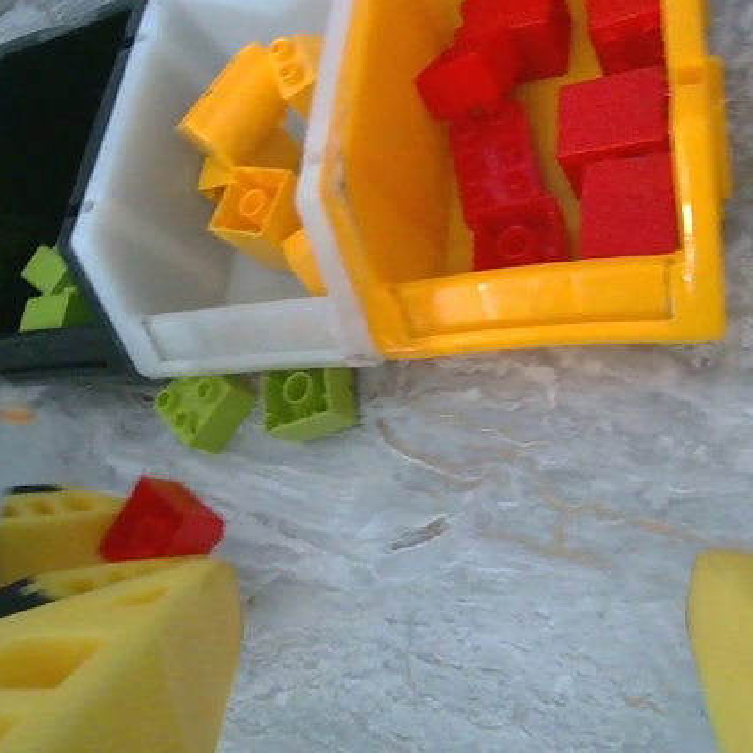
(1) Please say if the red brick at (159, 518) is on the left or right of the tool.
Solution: left
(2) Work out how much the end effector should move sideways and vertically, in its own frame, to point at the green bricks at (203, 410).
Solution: left 10.9 cm, down 8.8 cm
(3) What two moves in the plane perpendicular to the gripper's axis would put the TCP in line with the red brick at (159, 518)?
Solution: left 10.5 cm, down 9.3 cm
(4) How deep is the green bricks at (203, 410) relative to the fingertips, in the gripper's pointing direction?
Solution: 18.5 cm
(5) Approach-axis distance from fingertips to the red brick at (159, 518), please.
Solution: 12.2 cm
